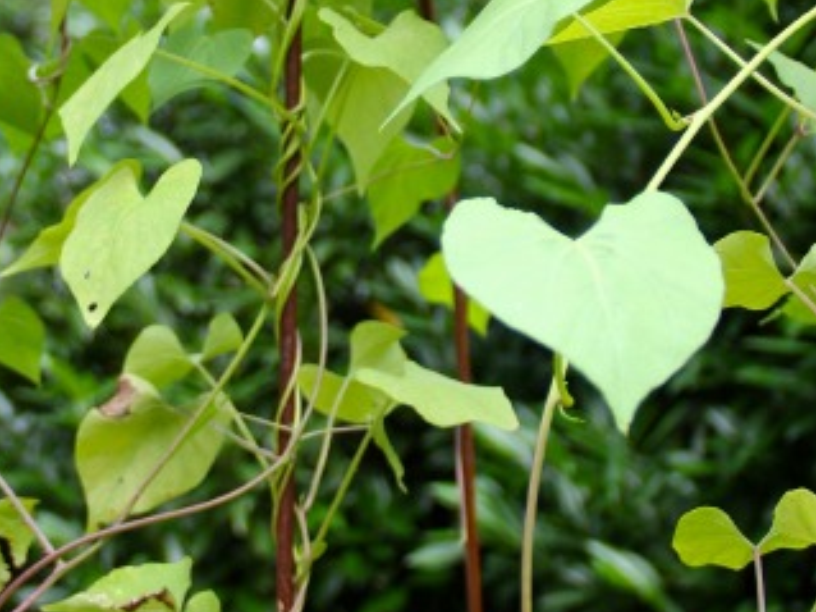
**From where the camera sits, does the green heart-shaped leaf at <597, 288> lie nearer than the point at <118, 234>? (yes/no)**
yes

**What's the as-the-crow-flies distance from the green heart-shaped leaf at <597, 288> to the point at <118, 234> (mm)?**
approx 320 mm

